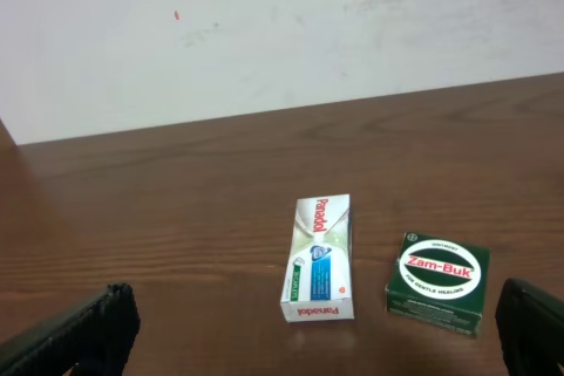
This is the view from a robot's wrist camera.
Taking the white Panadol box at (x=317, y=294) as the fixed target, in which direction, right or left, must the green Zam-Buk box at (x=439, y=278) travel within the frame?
Left
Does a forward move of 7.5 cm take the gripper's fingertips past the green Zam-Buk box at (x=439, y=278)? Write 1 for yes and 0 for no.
0
